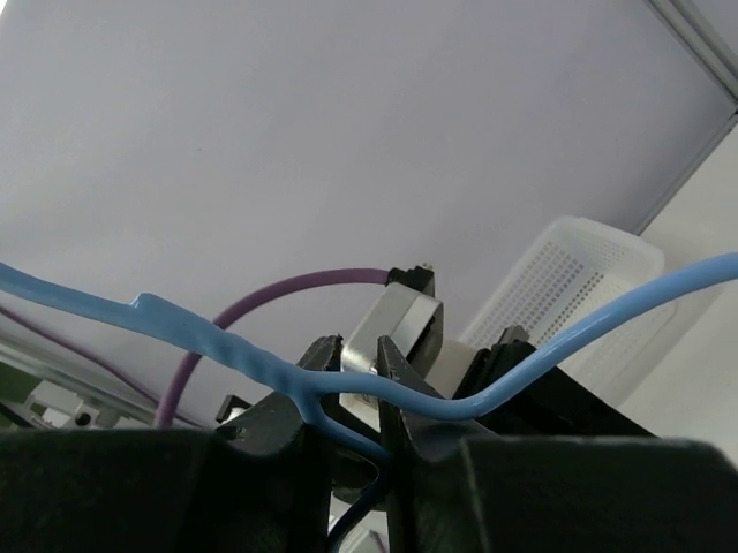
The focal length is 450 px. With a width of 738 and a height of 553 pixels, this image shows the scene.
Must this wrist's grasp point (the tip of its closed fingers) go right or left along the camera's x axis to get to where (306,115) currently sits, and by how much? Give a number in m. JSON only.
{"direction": "left", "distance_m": 0.089}

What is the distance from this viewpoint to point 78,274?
0.703 m

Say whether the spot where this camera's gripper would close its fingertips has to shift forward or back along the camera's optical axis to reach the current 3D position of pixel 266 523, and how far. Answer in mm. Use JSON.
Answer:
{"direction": "back", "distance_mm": 97}

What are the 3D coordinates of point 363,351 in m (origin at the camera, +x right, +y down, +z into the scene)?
(-0.002, 0.027, 0.168)

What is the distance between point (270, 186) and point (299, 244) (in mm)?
103

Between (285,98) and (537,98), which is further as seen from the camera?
(537,98)

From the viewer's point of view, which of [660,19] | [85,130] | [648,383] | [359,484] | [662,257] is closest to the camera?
[359,484]

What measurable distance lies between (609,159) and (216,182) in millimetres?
639

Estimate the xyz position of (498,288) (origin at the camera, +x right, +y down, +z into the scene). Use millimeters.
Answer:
(228, 14, 795)

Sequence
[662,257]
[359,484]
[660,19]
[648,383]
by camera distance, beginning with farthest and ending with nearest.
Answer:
[660,19] > [648,383] > [662,257] > [359,484]

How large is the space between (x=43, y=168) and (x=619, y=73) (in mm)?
878

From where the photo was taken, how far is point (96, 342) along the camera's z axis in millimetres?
750

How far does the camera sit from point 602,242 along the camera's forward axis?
671mm

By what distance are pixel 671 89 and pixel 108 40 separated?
2.767ft

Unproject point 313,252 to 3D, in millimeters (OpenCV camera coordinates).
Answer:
(-92, -45, 741)

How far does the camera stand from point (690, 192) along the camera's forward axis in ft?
2.255

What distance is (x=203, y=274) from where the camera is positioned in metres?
0.730

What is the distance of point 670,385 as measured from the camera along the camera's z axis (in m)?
0.562

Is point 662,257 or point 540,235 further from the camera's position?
point 540,235

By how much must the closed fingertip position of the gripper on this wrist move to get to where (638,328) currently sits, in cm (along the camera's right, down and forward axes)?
(35.8, 4.4, 44.0)

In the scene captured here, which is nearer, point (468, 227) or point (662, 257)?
point (662, 257)

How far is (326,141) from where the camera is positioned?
2.229ft

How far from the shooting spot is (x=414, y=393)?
0.093 meters

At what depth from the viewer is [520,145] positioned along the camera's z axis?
722 mm

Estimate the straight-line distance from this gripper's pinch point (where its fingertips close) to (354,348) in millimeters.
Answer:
21

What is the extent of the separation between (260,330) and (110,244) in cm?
26.9

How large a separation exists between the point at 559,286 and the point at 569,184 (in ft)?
0.570
